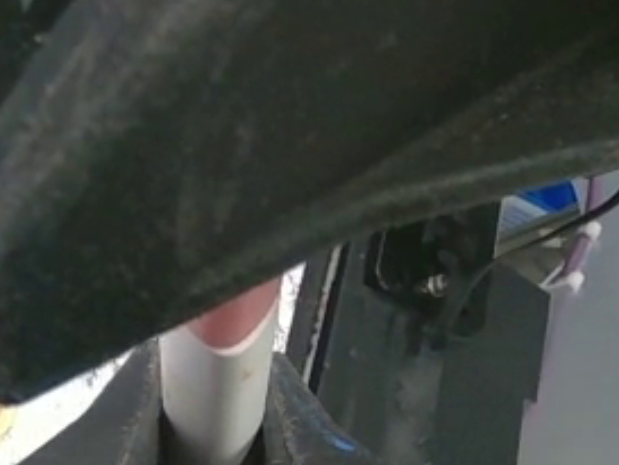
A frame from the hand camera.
Q1. What is the range offset of the spot at pixel (613,250) behind the spot at pixel (141,103)? (in cm) A rough figure will do.
A1. Looks like 49 centimetres.

Q2. What is the range offset of the spot at pixel (447,420) behind the spot at pixel (143,232)? (in cm) A rough figure will do.
A2. Looks like 37 centimetres.

Q3. What is the range offset of the spot at pixel (488,345) behind the spot at pixel (495,82)? (in cm) A rough figure will do.
A3. Looks like 38 centimetres.

Q4. The spot at pixel (202,48) — depth? (in cm) A rough figure will do.
A4. Around 4 centimetres.

Q5. The spot at pixel (143,232) is how far from the spot at pixel (613,250)? (in cm) A rough figure will do.
A5. It's about 52 centimetres.

Q6. how far away is the spot at pixel (447,420) from the spot at pixel (202,48)
(in cm) A rough figure will do.
A6. Roughly 40 centimetres in a straight line.

